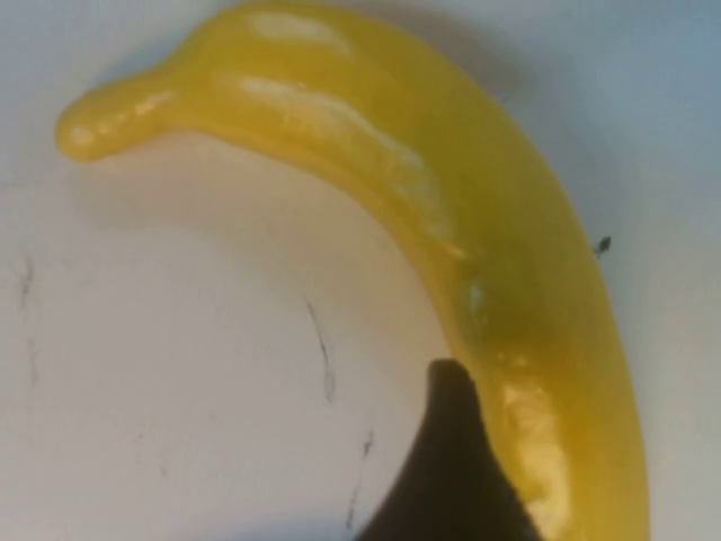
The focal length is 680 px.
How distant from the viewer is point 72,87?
17.1 cm

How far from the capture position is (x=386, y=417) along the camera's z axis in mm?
182

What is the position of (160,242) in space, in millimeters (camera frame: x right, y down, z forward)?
(-50, -11, 175)

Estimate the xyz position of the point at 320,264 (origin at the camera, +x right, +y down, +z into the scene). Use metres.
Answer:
(-0.010, -0.006, 0.180)

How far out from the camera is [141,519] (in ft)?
0.558

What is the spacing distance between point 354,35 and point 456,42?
2.00 inches

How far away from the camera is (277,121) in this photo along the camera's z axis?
0.158 metres

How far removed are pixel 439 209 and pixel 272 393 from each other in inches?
2.63

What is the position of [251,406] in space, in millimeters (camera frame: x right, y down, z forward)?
(-28, 31, 177)

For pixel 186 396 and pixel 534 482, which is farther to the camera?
pixel 186 396

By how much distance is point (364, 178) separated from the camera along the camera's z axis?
6.19 inches

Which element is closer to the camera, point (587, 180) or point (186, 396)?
point (186, 396)

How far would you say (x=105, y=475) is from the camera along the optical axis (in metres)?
0.169

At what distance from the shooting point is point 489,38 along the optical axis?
0.196 m

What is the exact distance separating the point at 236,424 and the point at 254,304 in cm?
3.1

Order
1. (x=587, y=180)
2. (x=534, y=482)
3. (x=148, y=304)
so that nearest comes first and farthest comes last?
(x=534, y=482)
(x=148, y=304)
(x=587, y=180)

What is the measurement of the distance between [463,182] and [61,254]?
0.100m

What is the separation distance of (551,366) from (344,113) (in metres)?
0.072

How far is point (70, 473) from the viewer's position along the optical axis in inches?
6.60

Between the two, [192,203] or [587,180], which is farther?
[587,180]

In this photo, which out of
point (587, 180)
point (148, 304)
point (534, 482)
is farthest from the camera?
point (587, 180)

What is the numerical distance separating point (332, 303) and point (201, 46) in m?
0.070

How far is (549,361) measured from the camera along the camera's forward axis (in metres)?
0.147
